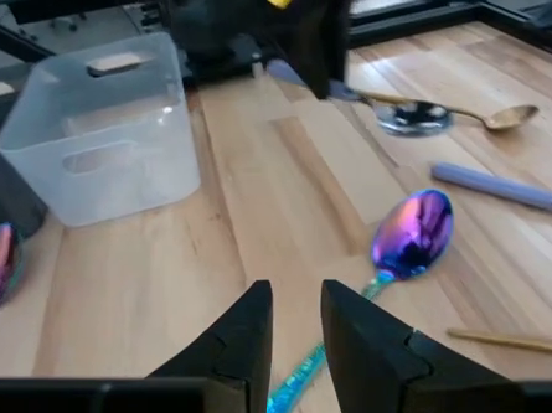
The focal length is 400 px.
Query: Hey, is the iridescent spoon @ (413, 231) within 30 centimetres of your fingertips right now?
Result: yes
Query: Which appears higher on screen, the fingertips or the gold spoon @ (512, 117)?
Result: the gold spoon @ (512, 117)
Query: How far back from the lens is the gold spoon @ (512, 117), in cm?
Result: 35.3 centimetres
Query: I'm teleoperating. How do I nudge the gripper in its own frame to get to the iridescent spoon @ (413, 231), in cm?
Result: right: 8.1 centimetres, then down: 3.5 centimetres, then forward: 13.6 centimetres
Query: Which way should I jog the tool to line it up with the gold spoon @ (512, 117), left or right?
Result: right
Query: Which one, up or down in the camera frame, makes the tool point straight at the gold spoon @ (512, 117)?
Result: up
